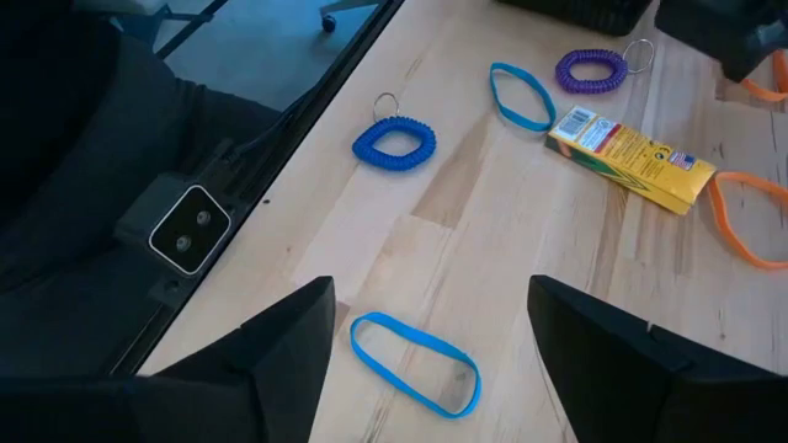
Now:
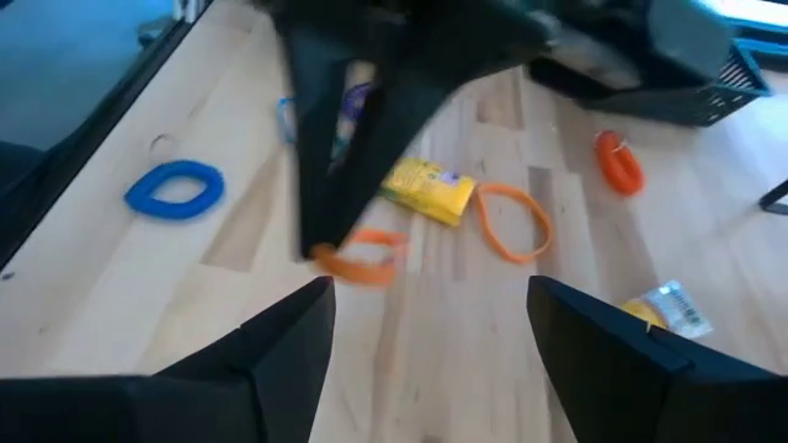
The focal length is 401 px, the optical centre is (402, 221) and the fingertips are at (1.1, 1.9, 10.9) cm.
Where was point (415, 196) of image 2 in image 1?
[636, 175]
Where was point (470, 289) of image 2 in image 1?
[697, 289]
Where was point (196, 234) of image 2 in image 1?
[409, 186]
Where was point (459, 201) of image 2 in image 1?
[692, 187]
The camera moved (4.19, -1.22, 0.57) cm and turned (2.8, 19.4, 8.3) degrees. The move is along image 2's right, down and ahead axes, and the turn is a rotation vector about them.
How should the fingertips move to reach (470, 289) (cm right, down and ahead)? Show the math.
In image 1: (697, 289)
Lens distortion: small
With the camera's turn undone = (697, 289) rotated by (-2.8, -19.4, -8.3) degrees = (532, 269)
Disparity in x = 532 − 470 = 62 px
Pixels from centre = 532 − 402 = 130 px
Depth = (focal length × move right − pixels from centre × move ahead) / disparity = (401 × 4.19 − 130 × 0.57) / 62 = (1680.19 − 74.1) / 62 = 1606.09 / 62 = 25.9 cm
Right of the camera = (x − centre x) × depth / focal length = (470 − 402) × 25.9 / 401 = 4.4 cm
Down from the camera = (y − centre y) × depth / focal length = (289 − 221) × 25.9 / 401 = 4.4 cm
From the fingertips = (right, down, depth) − fingertips = (4.4, 4.4, 25.9) − (1.1, 1.9, 10.9) = (3.3, 2.5, 15.0) cm
Is that point where the fingertips would close? no
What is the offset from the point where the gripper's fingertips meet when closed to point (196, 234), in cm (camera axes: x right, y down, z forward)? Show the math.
In image 1: (409, 186)
Lens distortion: small
With the camera's turn undone = (409, 186) rotated by (-2.8, -19.4, -8.3) degrees = (265, 214)
Disparity in x = 265 − 196 = 69 px
Pixels from centre = 265 − 402 = -137 px
Depth = (focal length × move right − pixels from centre × move ahead) / disparity = (401 × 4.19 − (-137) × 0.57) / 69 = (1680.19 − (-78.09)) / 69 = 1758.28 / 69 = 25.5 cm
Right of the camera = (x − centre x) × depth / focal length = (196 − 402) × 25.5 / 401 = -13.1 cm
Down from the camera = (y − centre y) × depth / focal length = (234 − 221) × 25.5 / 401 = 0.8 cm
From the fingertips = (right, down, depth) − fingertips = (-13.1, 0.8, 25.5) − (1.1, 1.9, 10.9) = (-14.2, -1.1, 14.6) cm
Is that point where the fingertips would close? no
